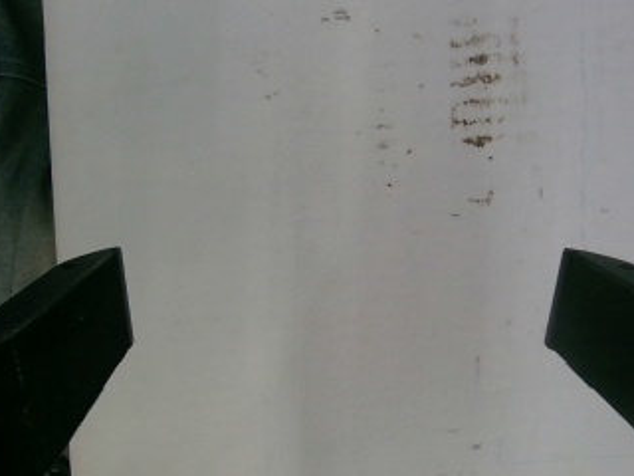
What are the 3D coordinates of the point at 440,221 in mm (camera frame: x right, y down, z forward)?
(70, -10, 247)

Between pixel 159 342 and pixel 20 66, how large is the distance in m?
0.253

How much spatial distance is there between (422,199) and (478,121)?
0.053 metres

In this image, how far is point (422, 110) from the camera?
243mm

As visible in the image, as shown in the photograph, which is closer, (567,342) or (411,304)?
(567,342)

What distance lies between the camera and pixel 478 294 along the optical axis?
25.1 cm

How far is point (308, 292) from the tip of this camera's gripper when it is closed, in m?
0.133

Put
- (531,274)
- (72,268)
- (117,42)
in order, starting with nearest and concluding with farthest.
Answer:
1. (72,268)
2. (117,42)
3. (531,274)

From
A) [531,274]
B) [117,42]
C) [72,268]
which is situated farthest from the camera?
[531,274]

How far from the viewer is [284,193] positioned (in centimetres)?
23.9

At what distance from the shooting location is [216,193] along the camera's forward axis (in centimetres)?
23.5

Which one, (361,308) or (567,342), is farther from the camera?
(361,308)

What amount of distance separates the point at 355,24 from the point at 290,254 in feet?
0.432

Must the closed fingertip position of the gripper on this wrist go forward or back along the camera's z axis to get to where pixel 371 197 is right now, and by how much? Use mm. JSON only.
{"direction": "forward", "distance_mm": 130}

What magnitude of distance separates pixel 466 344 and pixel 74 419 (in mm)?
222

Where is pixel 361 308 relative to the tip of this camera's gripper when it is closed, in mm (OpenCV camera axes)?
(22, 33, 133)

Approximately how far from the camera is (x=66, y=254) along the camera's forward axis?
0.230 meters

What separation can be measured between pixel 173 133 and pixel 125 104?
1.19 inches

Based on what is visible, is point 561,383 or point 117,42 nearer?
point 117,42

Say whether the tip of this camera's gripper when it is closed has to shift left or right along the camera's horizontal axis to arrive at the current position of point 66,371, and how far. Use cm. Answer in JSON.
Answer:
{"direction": "left", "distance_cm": 4.6}

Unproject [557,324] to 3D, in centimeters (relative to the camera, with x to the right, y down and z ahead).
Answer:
(5.3, 1.9, 9.7)

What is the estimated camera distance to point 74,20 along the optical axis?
0.735ft

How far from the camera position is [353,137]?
0.788ft

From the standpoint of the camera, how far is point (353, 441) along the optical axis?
0.820 feet

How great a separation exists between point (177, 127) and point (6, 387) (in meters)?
0.194

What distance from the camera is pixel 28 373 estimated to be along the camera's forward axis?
63mm

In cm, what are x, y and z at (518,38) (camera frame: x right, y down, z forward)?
(11.2, -11.2, 24.5)
